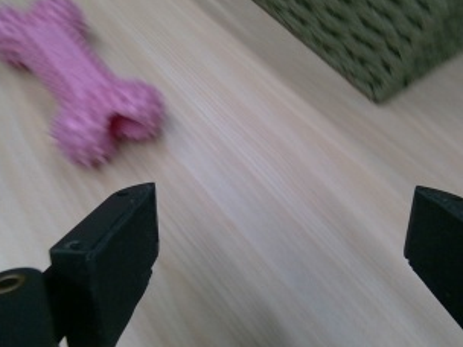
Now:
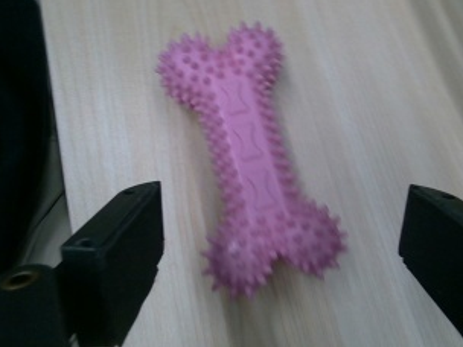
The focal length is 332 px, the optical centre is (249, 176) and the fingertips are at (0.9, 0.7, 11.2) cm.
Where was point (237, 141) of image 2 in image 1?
[58, 58]
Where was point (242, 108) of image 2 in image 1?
[58, 40]
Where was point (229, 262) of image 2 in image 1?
[73, 139]
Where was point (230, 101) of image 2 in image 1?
[47, 37]
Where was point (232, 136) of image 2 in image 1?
[53, 56]
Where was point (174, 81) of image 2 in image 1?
out of view
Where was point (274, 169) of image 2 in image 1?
[92, 66]
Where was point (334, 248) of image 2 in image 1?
[158, 105]
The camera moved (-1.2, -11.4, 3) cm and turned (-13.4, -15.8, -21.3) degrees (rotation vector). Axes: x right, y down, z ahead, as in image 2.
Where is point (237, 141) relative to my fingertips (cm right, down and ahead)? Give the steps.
Match in image 1: (58, 58)
Lens distortion: small
Without the rotation = (58, 58) rotated by (13.4, 15.8, 21.3) degrees = (217, -71)
Parallax in y = -71 − 141 = -212 px
Pixels from centre = -71 − 176 = -247 px
Depth = (focal length × move down − pixels from centre × move ahead) ÷ parallax = (332 × (-11.4) − (-247) × 3) ÷ (-212) = (-3784.8 − (-741)) ÷ (-212) = -3043.8 ÷ (-212) = 14.4 cm
Right of the camera = (x − centre x) × depth ÷ focal length = (237 − 249) × 14.4 ÷ 332 = -0.5 cm
Down from the camera = (y − centre y) × depth ÷ focal length = (141 − 176) × 14.4 ÷ 332 = -1.5 cm
Offset = (right, down, depth) − fingertips = (-0.5, -1.5, 14.4) − (0.9, 0.7, 11.2) = (-1.4, -2.2, 3.2) cm
Between the fingers? no
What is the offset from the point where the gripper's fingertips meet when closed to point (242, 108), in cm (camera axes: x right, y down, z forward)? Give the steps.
Match in image 1: (58, 40)
Lens distortion: small
Without the rotation = (58, 40) rotated by (13.4, 15.8, 21.3) degrees = (222, -92)
Parallax in y = -92 − 108 = -200 px
Pixels from centre = -92 − 176 = -268 px
Depth = (focal length × move down − pixels from centre × move ahead) ÷ parallax = (332 × (-11.4) − (-268) × 3) ÷ (-200) = (-3784.8 − (-804)) ÷ (-200) = -2980.8 ÷ (-200) = 14.9 cm
Right of the camera = (x − centre x) × depth ÷ focal length = (242 − 249) × 14.9 ÷ 332 = -0.3 cm
Down from the camera = (y − centre y) × depth ÷ focal length = (108 − 176) × 14.9 ÷ 332 = -3.1 cm
Offset = (right, down, depth) − fingertips = (-0.3, -3.1, 14.9) − (0.9, 0.7, 11.2) = (-1.2, -3.8, 3.7) cm
Between the fingers? no
